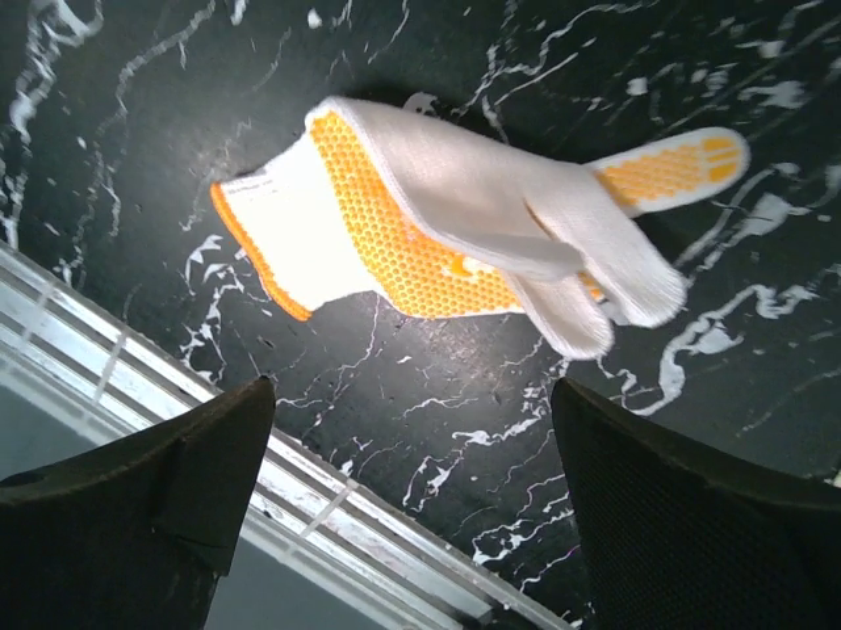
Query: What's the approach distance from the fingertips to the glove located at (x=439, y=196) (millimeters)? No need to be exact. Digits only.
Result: 86
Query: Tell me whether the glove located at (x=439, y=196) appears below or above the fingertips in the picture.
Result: above
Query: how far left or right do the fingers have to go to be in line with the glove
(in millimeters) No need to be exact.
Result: 9 right
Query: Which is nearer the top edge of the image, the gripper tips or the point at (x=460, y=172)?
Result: the point at (x=460, y=172)
